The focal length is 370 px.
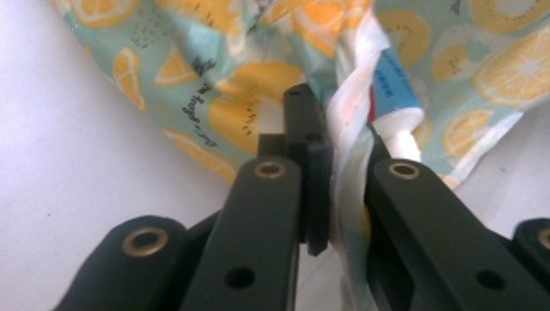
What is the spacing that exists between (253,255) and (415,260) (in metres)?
0.03

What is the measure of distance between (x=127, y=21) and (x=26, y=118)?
6.9 centimetres

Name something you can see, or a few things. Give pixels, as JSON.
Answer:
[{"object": "tube", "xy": [393, 91]}]

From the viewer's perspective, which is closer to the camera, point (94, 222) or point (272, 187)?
point (272, 187)

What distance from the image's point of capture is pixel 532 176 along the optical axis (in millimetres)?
239

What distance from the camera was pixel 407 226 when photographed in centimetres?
6.4

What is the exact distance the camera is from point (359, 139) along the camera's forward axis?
0.09m

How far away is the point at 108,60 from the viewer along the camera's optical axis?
0.18m

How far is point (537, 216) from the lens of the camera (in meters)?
0.23

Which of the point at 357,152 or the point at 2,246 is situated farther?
the point at 2,246

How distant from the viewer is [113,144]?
0.19m

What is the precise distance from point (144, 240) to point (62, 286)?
0.404 ft

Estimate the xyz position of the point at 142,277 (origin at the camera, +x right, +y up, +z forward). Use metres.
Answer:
(-0.019, -0.018, 0.056)

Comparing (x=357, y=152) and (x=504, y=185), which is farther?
(x=504, y=185)

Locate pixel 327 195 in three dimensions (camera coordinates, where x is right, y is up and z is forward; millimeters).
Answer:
(13, -10, 90)

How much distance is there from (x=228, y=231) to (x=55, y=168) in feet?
0.49

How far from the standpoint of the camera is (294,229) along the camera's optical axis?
6.4 centimetres

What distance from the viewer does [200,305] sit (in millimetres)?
50
